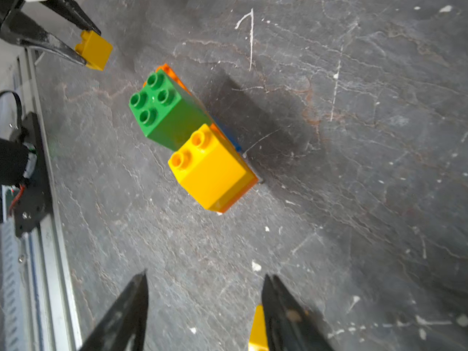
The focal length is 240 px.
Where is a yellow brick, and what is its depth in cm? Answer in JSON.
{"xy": [94, 48], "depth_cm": 28.4}
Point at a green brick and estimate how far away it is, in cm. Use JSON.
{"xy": [168, 114], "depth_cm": 14.5}
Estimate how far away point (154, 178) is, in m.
0.264
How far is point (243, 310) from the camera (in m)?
0.186
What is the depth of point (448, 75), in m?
0.164
